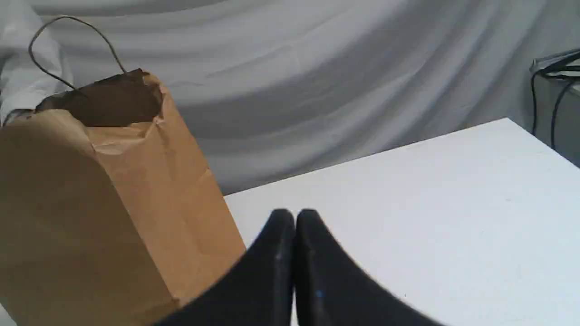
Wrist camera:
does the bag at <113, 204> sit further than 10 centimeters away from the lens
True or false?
True.

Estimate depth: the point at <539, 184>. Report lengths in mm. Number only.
506

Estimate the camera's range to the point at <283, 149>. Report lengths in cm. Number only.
140.0

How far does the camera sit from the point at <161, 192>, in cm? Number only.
37.6

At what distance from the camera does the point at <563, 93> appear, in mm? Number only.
1124

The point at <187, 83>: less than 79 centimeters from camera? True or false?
False.

